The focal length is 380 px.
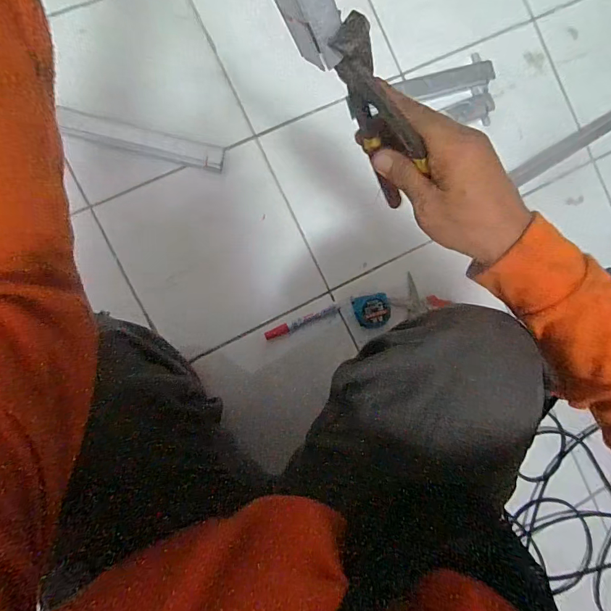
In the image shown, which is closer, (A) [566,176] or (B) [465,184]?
(B) [465,184]

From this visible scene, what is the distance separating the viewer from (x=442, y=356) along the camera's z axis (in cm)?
35.3

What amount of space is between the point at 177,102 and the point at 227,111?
84mm

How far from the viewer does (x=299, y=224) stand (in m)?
0.681

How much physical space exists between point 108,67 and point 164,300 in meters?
0.372

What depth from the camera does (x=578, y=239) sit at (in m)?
0.770

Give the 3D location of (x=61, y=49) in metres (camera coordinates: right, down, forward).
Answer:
(-0.355, -0.372, 0.548)

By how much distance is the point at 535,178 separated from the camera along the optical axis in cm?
70.9

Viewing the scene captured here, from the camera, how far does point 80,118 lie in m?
0.559

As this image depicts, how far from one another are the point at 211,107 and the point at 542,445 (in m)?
0.893

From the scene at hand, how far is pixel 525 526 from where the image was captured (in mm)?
709

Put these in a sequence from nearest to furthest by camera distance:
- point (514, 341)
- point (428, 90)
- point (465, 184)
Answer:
point (465, 184), point (514, 341), point (428, 90)

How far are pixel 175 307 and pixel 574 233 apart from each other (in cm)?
79.3

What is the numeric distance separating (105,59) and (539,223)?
65.8 centimetres

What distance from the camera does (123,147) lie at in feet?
1.973

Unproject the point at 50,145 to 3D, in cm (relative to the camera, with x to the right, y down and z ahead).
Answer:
(-12.5, -7.8, 18.5)

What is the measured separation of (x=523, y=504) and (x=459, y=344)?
0.579 m

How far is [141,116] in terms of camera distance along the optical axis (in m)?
0.616

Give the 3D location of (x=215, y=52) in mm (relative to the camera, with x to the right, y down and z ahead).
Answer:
(-157, -440, 655)

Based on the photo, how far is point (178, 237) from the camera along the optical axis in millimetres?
653

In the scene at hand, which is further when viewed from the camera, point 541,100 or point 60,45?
point 541,100

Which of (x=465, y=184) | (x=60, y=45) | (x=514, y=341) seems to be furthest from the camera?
(x=60, y=45)

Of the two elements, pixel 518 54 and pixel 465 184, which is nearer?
pixel 465 184
